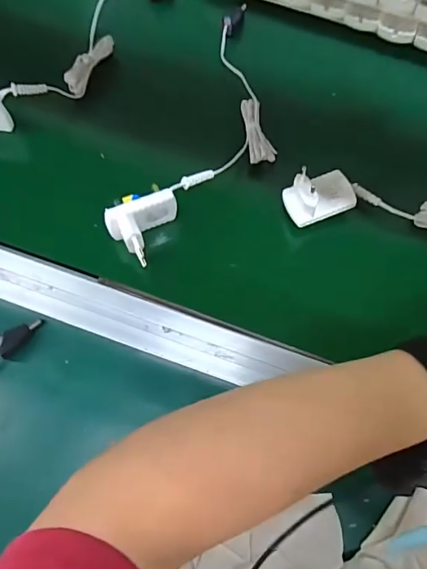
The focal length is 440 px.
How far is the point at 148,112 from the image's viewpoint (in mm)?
481

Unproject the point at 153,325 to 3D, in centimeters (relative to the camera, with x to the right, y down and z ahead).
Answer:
(-4.9, 3.5, 36.2)

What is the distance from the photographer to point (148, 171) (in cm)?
48.2

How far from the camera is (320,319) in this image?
0.422 meters

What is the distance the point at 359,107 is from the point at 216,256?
10.23 inches

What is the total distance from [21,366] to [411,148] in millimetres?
460

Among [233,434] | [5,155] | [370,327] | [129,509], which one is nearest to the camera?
[129,509]

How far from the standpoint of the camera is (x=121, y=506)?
0.639 ft

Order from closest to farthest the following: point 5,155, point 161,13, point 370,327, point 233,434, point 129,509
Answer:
point 129,509 → point 233,434 → point 370,327 → point 5,155 → point 161,13

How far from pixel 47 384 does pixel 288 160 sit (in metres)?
0.363

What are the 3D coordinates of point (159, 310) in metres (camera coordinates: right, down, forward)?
(-0.044, 0.022, 0.368)

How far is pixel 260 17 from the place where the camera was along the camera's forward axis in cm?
49.9

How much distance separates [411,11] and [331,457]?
18.38 inches

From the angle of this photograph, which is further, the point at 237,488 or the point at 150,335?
the point at 150,335

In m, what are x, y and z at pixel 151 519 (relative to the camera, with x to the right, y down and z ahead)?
(-0.028, 0.106, 0.193)

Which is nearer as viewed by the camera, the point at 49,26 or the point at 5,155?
the point at 5,155

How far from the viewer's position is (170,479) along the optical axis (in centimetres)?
20.4

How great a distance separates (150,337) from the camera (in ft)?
1.170

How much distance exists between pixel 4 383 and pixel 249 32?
0.441 metres

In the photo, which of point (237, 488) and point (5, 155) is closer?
point (237, 488)

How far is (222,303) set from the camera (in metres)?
0.418

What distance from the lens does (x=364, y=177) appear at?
51.2cm

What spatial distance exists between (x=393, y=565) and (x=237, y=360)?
177 mm
